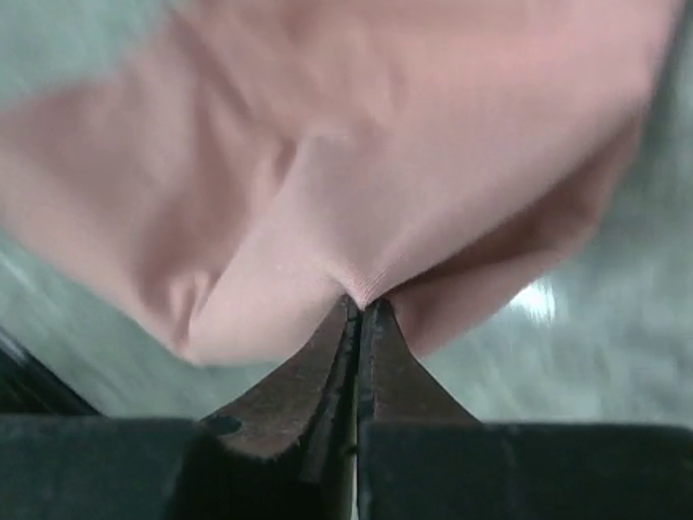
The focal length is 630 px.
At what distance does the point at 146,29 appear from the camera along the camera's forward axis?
366 millimetres

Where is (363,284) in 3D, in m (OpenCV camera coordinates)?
(0.004, 0.006, 0.157)

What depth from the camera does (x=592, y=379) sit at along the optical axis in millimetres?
255

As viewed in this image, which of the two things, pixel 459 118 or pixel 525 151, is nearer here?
pixel 525 151

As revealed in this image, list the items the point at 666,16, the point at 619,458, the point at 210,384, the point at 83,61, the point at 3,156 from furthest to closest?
the point at 83,61, the point at 210,384, the point at 3,156, the point at 666,16, the point at 619,458

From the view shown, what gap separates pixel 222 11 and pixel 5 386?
326mm

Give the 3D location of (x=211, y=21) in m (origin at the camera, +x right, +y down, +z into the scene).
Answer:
(-0.069, -0.123, 0.320)

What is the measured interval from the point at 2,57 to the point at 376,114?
1.044 ft

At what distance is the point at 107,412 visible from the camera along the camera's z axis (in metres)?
0.43

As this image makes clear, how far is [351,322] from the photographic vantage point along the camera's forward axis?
0.408 ft

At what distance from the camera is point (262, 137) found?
29.5cm

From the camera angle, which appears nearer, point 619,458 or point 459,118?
point 619,458

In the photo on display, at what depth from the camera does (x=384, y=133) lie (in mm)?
265

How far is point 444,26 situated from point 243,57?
0.345 ft

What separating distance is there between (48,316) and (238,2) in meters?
0.27

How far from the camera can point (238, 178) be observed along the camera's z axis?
291 millimetres

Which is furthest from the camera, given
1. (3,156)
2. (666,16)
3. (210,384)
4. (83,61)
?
(83,61)

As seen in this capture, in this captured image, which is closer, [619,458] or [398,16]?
[619,458]

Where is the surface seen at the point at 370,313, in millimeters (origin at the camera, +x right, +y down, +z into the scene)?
(5, 11, 131)

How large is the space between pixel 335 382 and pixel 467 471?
0.06 metres

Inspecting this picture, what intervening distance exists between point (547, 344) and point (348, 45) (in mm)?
160

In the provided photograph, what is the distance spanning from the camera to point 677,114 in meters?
0.23

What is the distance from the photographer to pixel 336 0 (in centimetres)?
28.2
